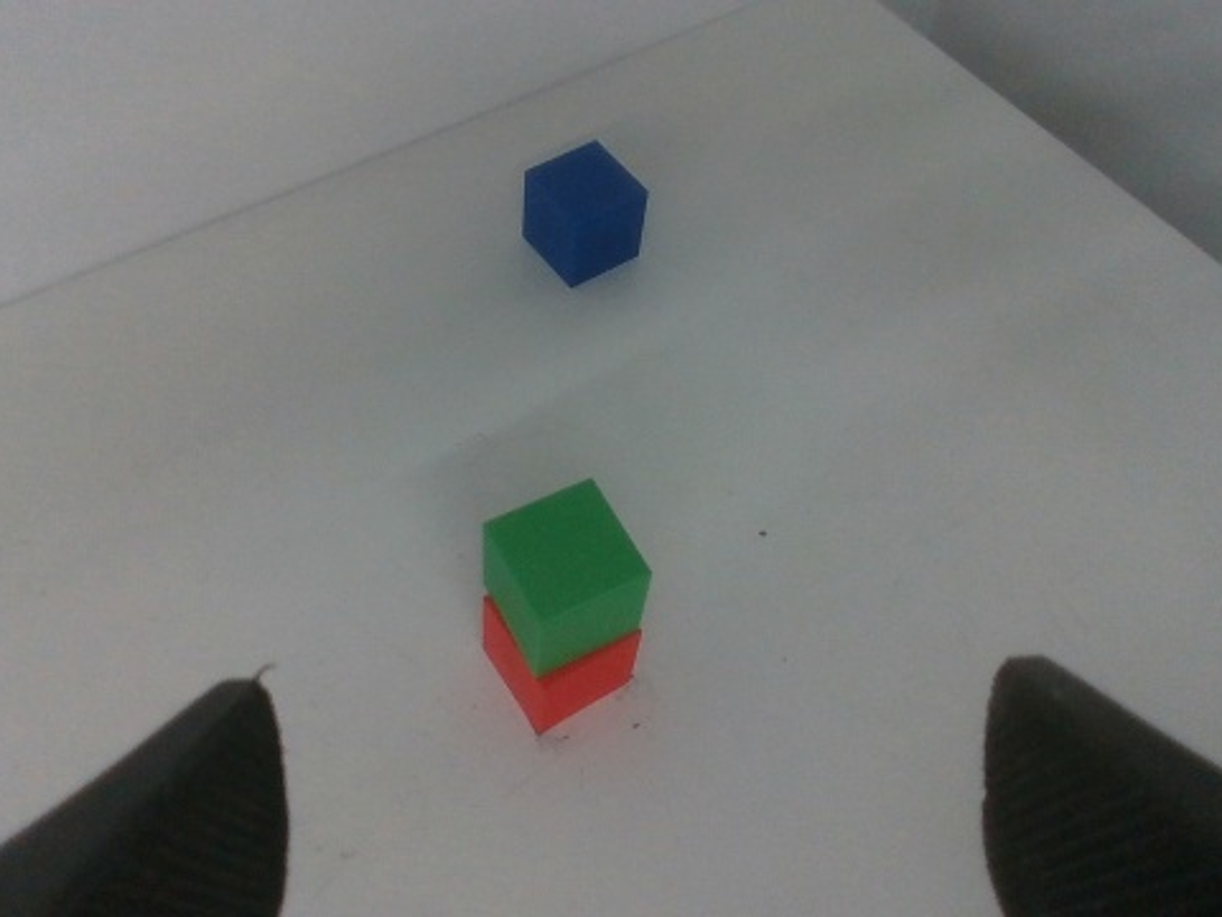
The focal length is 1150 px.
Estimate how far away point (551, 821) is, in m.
0.490
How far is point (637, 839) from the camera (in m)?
0.488
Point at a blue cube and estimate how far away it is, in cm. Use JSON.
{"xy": [581, 192], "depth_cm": 63.7}
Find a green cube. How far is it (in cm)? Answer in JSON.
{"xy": [563, 569], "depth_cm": 43.6}
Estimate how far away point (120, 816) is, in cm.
8.7
